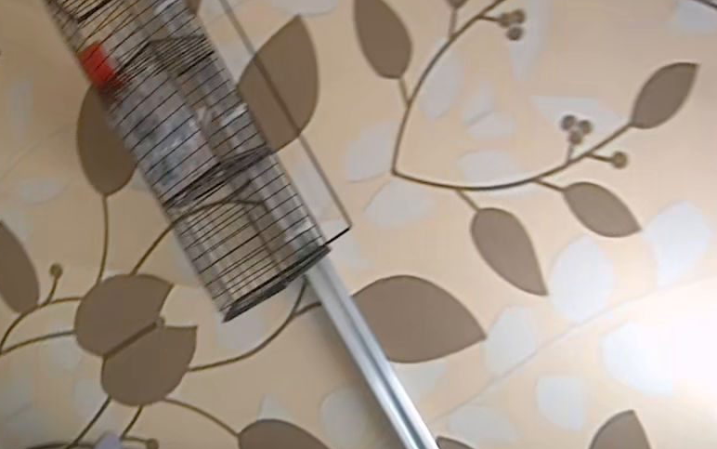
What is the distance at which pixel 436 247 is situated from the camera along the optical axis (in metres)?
0.743

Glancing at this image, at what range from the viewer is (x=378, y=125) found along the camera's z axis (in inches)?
28.83

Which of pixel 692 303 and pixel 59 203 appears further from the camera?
pixel 692 303

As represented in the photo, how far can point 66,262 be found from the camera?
70.8 centimetres

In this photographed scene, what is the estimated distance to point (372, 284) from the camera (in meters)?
0.737

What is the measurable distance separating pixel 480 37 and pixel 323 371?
15.53 inches

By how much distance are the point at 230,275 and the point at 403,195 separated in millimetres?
213

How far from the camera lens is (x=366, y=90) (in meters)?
0.730

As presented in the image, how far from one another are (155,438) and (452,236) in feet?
1.367

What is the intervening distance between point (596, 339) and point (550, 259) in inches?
3.74

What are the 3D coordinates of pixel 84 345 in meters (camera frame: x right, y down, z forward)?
(-0.338, 0.141, 0.714)

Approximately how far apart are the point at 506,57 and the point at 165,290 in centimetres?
46.0

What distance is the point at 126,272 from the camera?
71.7cm

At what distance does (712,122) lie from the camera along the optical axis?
0.763 meters

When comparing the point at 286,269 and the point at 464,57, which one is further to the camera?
the point at 464,57

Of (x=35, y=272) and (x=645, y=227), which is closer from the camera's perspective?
(x=35, y=272)

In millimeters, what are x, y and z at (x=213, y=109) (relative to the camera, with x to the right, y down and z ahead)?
(-161, -118, 665)

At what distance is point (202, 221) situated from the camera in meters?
0.672

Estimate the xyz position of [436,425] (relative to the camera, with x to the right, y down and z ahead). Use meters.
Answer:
(0.080, 0.213, 0.749)

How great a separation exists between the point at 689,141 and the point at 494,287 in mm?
245

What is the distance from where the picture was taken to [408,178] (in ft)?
2.420
